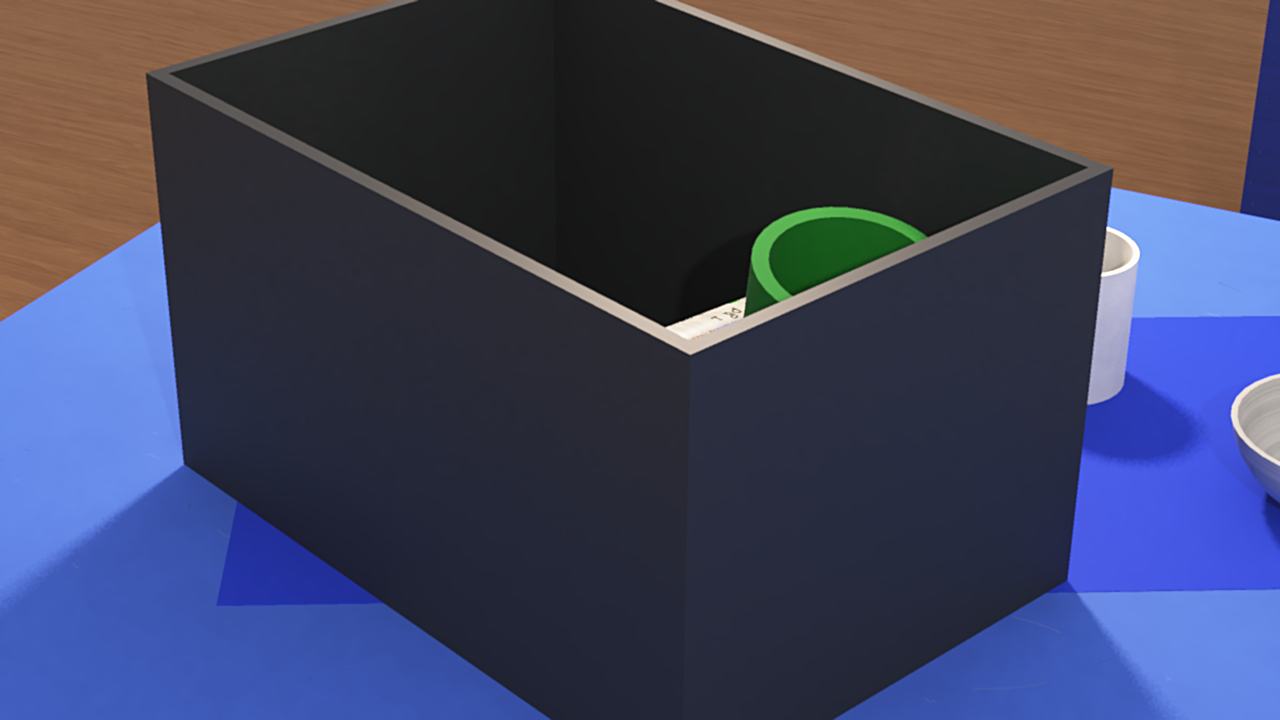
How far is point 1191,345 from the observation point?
1.39 m

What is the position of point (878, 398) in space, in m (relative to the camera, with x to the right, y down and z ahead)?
(0.100, 0.016, 1.011)

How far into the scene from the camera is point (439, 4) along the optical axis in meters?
1.26

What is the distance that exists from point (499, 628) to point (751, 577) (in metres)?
0.14

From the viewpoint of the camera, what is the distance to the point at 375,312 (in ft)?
3.53

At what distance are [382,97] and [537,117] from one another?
0.372 feet

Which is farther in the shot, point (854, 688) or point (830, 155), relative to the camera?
point (830, 155)

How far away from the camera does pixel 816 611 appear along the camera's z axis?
103.7cm

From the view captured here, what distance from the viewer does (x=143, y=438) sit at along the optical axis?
50.75 inches

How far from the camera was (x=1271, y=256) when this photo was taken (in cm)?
149.3

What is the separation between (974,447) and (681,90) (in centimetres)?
28.8

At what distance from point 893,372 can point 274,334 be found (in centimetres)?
31.3

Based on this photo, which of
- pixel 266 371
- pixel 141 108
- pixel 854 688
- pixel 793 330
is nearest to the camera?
pixel 793 330

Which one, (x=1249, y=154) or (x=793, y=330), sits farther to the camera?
(x=1249, y=154)

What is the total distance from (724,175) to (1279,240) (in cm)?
44.0

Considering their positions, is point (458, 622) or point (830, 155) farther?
point (830, 155)

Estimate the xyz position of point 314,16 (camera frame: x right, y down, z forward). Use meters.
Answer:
(-0.544, -0.574, 4.027)

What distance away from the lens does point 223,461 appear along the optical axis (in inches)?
48.46

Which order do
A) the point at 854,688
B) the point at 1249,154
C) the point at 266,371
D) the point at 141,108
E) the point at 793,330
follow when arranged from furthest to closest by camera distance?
the point at 141,108
the point at 1249,154
the point at 266,371
the point at 854,688
the point at 793,330

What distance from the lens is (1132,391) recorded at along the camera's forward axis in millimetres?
1342

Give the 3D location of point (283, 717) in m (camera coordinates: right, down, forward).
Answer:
(-0.159, 0.160, 1.076)

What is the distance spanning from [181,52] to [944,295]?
3028 mm

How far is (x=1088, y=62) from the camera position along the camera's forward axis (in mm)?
3873
